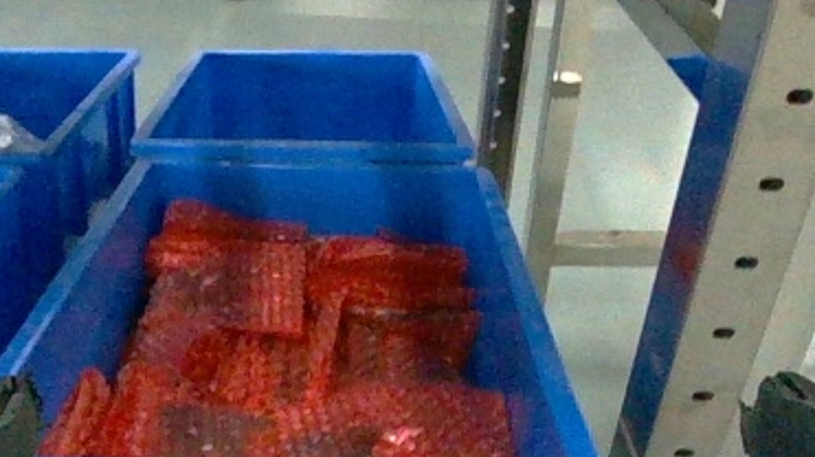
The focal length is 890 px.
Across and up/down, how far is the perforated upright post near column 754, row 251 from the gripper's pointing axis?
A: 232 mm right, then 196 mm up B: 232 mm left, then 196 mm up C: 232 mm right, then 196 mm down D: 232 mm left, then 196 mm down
C
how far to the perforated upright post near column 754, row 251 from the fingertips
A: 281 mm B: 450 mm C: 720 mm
B
